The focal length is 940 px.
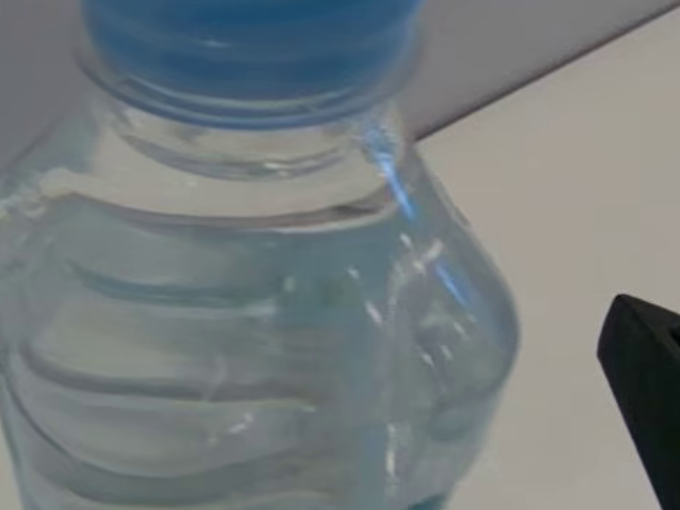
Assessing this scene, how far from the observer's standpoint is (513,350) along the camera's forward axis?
0.926ft

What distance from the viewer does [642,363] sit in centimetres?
11.8

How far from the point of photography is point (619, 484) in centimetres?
25.5

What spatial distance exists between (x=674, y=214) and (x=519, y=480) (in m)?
0.14

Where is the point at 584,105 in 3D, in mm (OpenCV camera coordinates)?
(95, -58, 404)

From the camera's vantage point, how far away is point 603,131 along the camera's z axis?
0.39 meters

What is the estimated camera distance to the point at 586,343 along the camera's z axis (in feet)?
0.97

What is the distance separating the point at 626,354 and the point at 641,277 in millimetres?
210

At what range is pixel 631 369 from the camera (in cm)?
12.0

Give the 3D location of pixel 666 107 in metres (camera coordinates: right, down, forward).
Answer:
(0.127, -0.057, 0.407)

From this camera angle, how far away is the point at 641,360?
0.12 meters

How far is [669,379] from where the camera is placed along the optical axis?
111 mm

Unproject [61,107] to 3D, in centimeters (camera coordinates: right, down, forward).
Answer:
(-7.1, -3.8, 23.6)

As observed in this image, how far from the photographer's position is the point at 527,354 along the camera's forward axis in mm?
289

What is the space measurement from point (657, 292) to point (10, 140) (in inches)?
8.08
